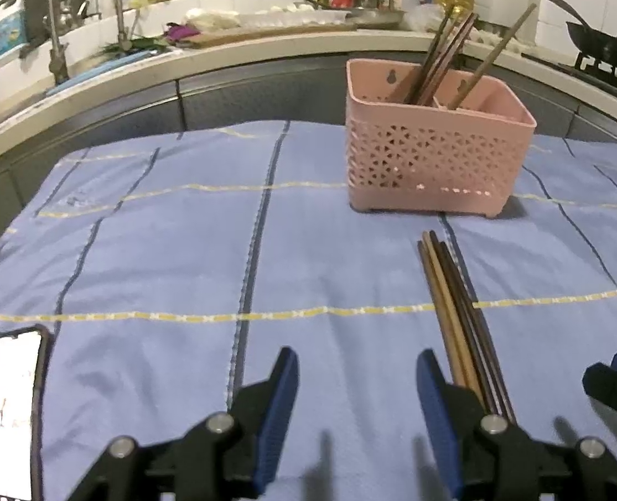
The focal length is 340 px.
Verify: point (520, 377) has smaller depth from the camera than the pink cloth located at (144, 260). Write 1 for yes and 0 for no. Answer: No pink cloth visible.
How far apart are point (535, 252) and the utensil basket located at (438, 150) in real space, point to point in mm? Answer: 130
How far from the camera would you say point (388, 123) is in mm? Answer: 244
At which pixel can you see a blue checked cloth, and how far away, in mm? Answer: (158, 263), 258 millimeters
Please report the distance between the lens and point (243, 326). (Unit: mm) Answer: 216
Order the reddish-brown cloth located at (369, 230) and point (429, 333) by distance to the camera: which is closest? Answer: Reddish-brown cloth not visible.
